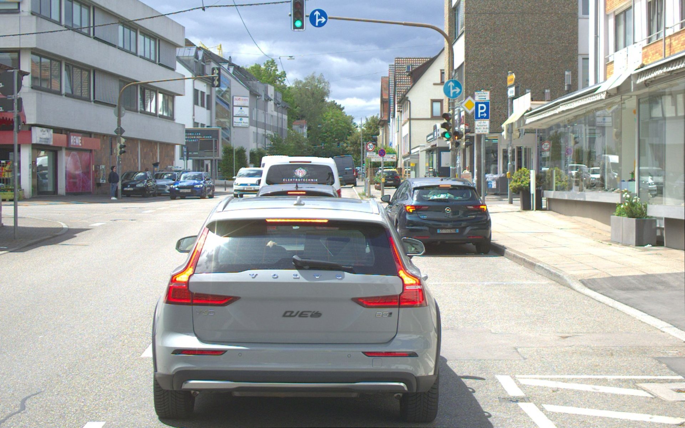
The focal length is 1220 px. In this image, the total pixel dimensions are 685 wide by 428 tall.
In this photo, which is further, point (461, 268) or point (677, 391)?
point (461, 268)

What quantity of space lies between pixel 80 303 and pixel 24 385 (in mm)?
6097

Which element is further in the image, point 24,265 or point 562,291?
point 24,265

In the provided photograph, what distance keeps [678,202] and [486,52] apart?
108 ft

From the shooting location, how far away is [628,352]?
11.5 m

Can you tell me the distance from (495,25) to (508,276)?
36.6 m

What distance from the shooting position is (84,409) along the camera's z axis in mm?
8463

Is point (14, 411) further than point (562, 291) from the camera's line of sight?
No

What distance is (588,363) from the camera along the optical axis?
1081cm

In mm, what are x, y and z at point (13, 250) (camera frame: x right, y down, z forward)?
(-6631, 826, 24820)

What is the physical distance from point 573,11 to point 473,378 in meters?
46.6

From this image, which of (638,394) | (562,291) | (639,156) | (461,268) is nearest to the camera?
(638,394)

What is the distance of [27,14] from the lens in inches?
2335

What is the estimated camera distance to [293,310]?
7.30 m

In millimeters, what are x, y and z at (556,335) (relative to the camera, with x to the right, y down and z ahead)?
(2249, 1301, 12719)

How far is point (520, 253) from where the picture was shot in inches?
875

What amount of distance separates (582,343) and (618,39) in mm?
27201

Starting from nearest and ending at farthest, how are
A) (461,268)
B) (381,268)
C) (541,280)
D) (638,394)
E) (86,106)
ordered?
(381,268) < (638,394) < (541,280) < (461,268) < (86,106)

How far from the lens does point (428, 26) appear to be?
37.5 metres

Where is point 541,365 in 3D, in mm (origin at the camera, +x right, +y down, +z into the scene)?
(1778, 1363, 10789)

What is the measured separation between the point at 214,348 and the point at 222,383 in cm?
21

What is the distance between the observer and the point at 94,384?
31.2 feet

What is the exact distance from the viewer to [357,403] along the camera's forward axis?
24.9ft
